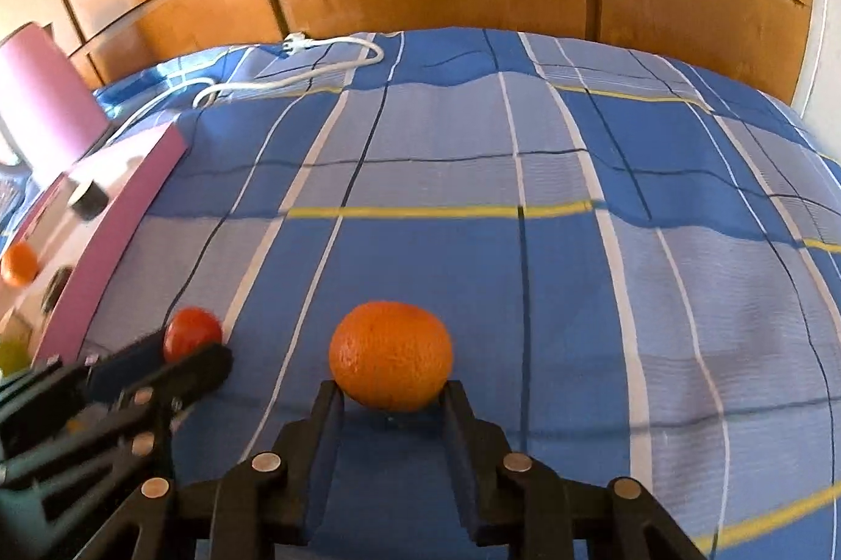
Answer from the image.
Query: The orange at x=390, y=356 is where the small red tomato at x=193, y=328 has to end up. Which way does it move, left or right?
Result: right
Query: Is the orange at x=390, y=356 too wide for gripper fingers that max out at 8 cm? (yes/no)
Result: no
